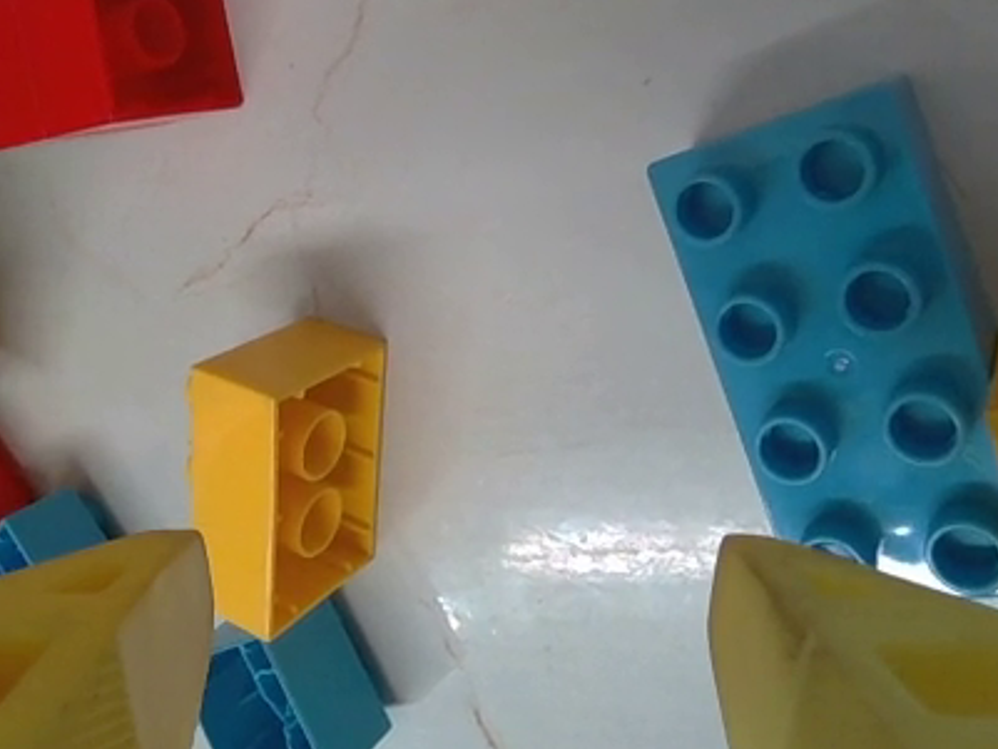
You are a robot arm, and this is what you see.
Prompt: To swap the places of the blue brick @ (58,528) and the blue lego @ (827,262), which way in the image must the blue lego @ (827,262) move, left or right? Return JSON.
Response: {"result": "left"}

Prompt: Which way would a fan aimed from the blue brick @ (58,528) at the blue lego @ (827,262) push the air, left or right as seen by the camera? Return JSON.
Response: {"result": "right"}

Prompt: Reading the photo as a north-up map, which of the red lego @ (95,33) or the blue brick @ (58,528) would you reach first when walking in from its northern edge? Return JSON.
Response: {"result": "the red lego"}

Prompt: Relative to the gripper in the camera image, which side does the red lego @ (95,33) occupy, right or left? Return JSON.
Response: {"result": "left"}

